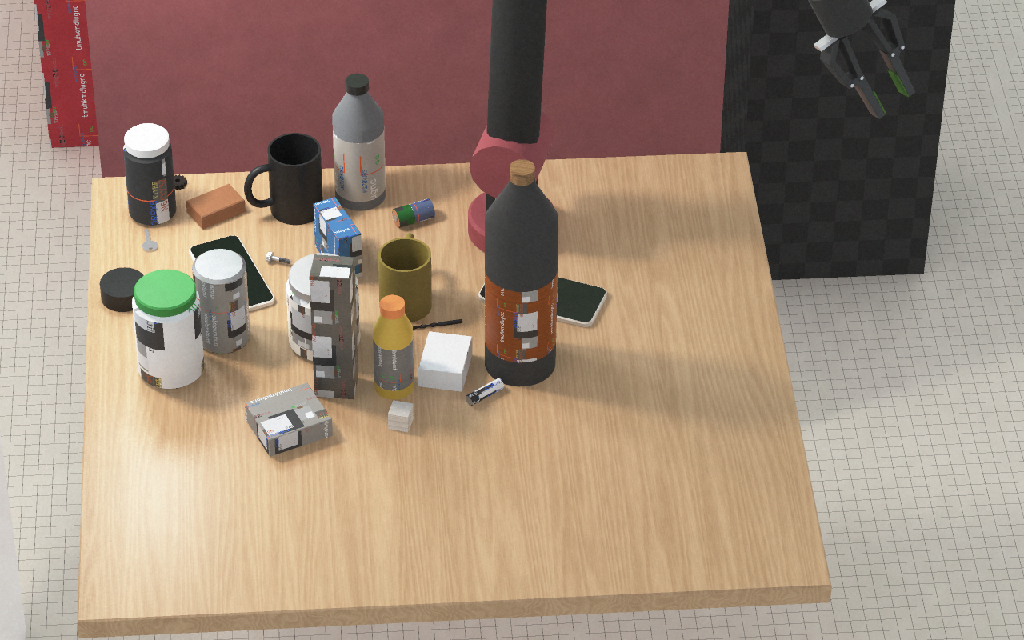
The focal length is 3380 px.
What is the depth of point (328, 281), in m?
4.012
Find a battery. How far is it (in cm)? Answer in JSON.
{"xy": [485, 392], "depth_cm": 413.0}
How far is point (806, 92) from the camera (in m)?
5.358
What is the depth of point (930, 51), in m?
5.322
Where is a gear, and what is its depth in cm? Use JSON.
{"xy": [180, 182], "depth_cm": 443.6}
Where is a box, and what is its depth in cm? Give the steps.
Location: (288, 419)
Opposite edges: (254, 431), (323, 407)
Size in the image = sqrt((323 - 254)^2 + (431 - 407)^2) = 73 px
Real size: about 9.0 cm
Distance from the camera = focal length * real size / size in the image = 3380 * 9.0 / 73 = 416.7 cm
